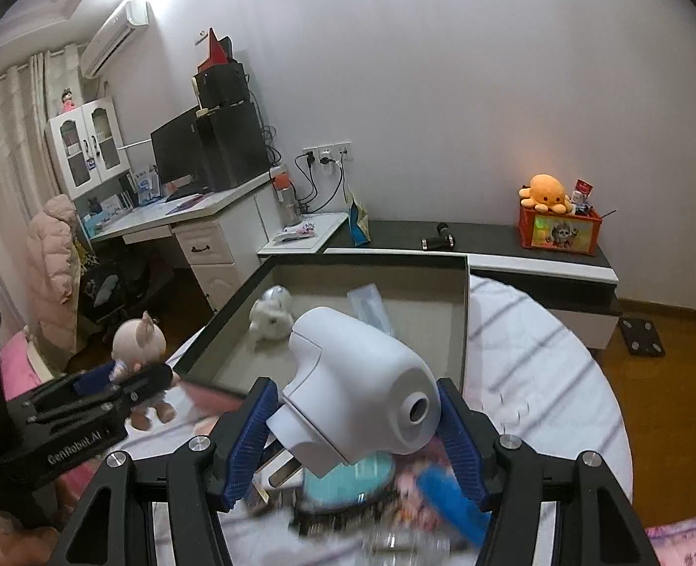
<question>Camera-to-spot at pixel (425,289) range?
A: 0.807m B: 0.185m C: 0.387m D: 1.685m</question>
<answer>C</answer>
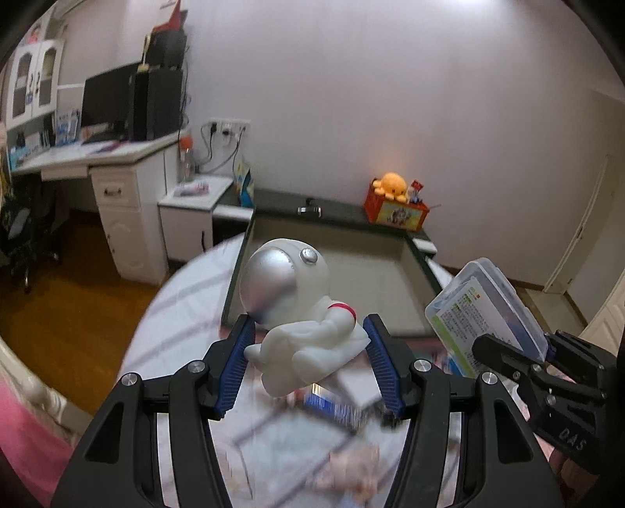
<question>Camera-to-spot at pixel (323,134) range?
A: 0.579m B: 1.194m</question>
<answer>B</answer>
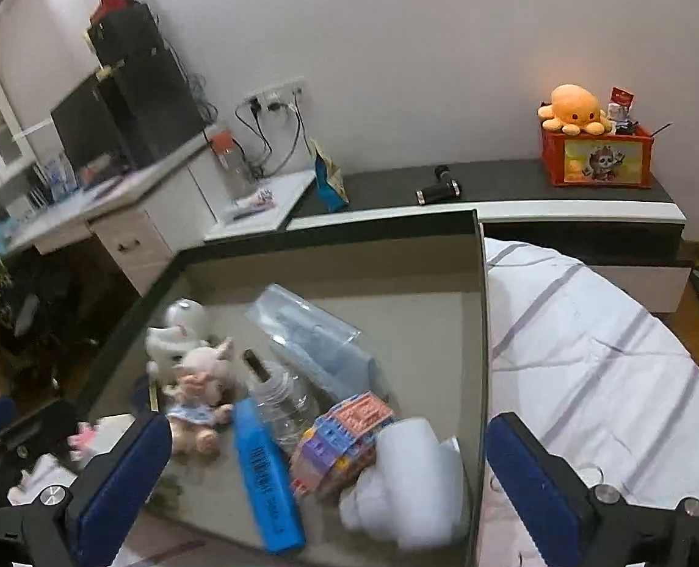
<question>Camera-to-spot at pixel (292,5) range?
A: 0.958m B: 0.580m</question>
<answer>A</answer>
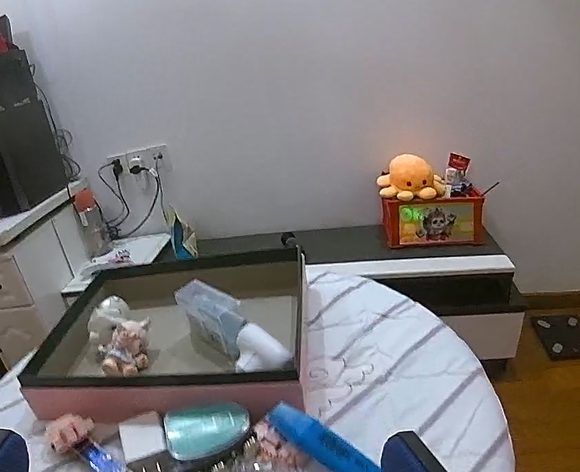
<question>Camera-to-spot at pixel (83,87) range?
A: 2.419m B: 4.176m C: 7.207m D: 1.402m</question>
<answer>D</answer>
